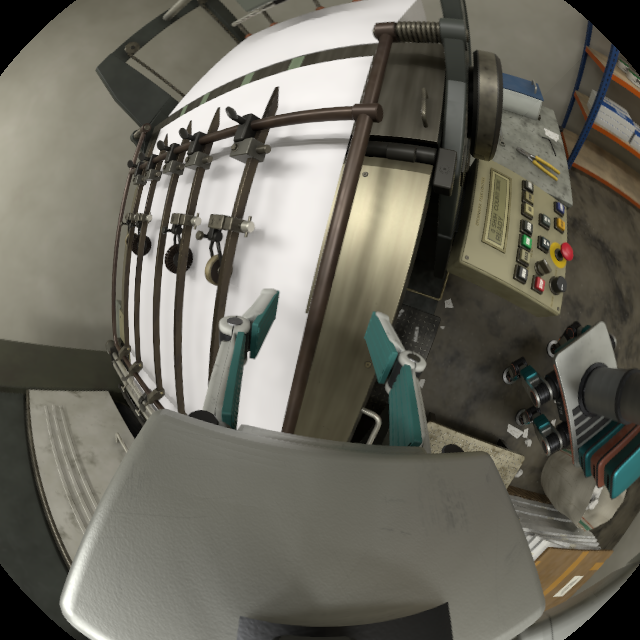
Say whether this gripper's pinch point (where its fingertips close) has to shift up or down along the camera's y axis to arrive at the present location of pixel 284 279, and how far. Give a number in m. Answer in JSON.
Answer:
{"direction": "up", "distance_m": 0.057}

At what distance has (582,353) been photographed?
1.553ft

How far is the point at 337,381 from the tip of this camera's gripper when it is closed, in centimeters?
14.6

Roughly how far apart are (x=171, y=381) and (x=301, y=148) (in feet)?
1.95

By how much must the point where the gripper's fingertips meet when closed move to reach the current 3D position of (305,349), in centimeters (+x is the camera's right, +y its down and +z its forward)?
(-1.7, 2.6, 6.6)

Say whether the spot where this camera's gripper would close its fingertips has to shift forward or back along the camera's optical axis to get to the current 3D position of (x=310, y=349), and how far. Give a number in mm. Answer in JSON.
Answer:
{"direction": "forward", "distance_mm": 65}

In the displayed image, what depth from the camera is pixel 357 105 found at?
0.566 ft

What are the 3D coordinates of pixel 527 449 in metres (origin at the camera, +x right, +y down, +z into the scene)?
(1.177, 0.734, 0.875)

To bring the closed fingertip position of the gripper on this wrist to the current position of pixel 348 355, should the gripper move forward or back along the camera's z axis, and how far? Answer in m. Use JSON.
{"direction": "forward", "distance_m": 0.113}

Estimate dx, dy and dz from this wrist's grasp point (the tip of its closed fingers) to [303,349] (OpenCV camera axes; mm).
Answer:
(-19, 26, 67)

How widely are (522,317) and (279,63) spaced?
1.48m

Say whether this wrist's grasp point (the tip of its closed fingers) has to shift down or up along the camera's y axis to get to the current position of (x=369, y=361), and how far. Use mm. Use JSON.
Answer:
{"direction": "down", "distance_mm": 45}

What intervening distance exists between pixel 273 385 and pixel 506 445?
4.175 ft

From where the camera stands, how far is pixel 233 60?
16.07 inches

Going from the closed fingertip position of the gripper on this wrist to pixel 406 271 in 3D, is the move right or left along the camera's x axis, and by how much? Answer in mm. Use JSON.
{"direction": "right", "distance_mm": 88}

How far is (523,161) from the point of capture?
18.42 inches

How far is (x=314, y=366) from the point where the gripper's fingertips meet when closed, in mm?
150

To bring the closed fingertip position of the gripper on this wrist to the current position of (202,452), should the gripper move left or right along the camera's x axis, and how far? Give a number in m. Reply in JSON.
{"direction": "left", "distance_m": 0.027}

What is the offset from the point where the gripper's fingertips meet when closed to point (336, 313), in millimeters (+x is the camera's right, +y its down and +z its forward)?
(17, -11, 114)

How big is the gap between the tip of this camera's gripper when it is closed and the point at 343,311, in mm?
113
